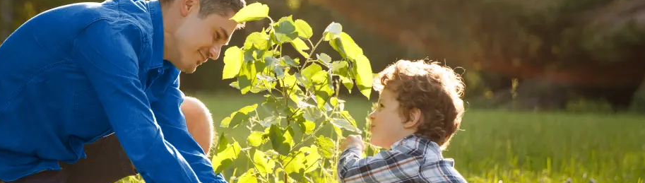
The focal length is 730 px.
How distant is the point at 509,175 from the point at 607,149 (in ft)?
7.19

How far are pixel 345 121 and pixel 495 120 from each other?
9279 mm

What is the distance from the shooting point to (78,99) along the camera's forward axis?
2.43 meters

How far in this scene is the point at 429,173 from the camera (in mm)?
2385

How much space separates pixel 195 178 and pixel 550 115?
11.7 metres

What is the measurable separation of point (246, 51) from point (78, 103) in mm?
658

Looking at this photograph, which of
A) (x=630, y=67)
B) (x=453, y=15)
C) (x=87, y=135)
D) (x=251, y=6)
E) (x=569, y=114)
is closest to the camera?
(x=251, y=6)

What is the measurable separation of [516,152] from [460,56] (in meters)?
15.9

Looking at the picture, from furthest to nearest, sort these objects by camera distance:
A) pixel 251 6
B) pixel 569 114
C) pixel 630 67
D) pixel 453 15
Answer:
pixel 453 15 → pixel 630 67 → pixel 569 114 → pixel 251 6

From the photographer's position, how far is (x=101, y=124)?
2.53 meters

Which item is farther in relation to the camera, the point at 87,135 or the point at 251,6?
the point at 87,135

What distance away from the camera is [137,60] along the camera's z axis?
231cm

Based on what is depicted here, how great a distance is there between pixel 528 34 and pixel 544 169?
48.2 feet

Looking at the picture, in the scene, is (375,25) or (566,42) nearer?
(566,42)

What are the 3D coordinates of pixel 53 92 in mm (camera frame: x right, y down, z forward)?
(-907, 2, 2415)

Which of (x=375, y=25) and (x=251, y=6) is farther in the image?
(x=375, y=25)

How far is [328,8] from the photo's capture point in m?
24.6

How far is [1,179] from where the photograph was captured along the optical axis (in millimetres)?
2335

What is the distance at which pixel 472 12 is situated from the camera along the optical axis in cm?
2131

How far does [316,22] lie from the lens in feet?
76.8

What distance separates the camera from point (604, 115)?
13174 mm

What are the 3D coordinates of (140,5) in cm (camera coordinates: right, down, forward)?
(-62, -30, 248)

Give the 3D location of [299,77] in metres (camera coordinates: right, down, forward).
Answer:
(-0.07, -0.04, 2.15)
